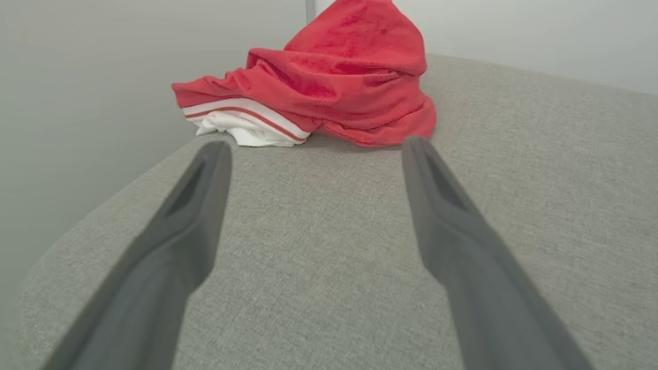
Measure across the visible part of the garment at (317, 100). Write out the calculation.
Real size ≈ 18.2 cm
Opposite edges: (240, 144), (422, 41)
Apparent size = √((422 − 240)² + (144 − 41)²) = 209 px
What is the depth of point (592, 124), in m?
0.383
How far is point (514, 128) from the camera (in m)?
0.375
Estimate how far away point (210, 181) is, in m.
0.091
